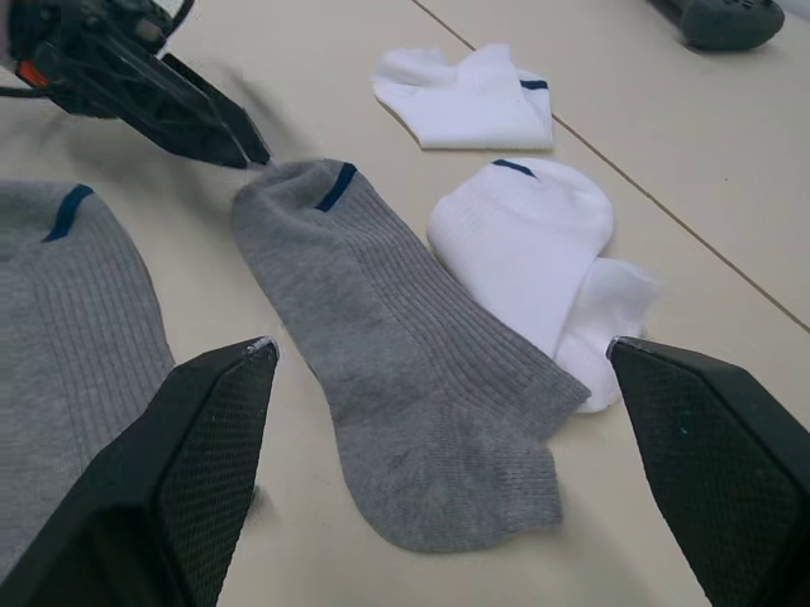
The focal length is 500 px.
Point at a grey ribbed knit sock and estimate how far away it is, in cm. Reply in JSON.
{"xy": [446, 404], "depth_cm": 18.8}
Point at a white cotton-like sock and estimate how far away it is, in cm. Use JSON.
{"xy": [482, 101], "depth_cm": 33.0}
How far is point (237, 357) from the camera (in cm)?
8.3
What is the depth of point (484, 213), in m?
0.26
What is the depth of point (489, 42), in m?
0.40
